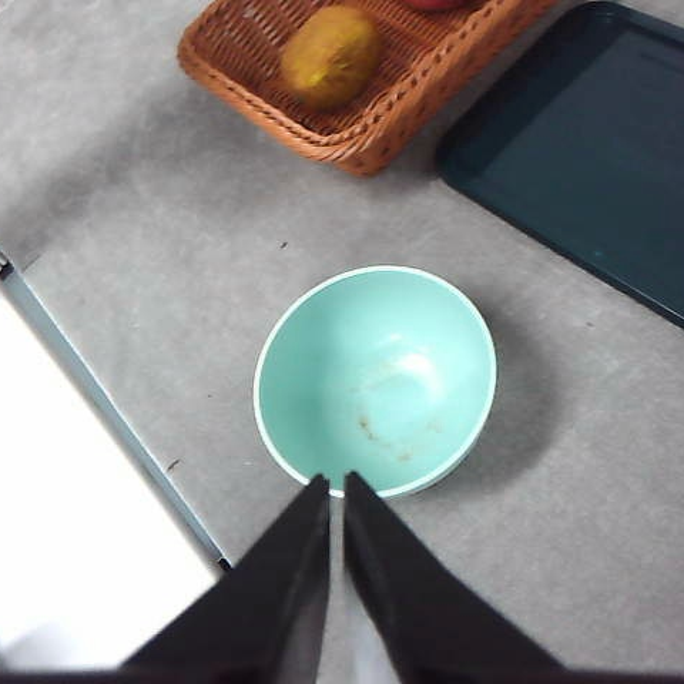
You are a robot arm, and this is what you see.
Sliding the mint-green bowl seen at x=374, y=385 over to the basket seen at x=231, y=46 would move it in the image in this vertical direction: up.
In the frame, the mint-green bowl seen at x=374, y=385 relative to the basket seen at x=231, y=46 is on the right.
